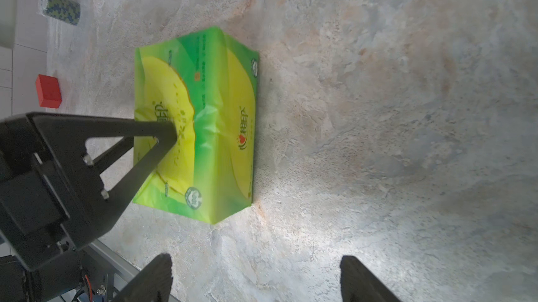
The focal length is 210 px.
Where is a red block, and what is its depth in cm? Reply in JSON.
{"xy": [47, 84], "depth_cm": 45.9}
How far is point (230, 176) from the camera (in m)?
0.173
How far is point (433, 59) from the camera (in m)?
0.134
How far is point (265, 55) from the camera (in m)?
0.197
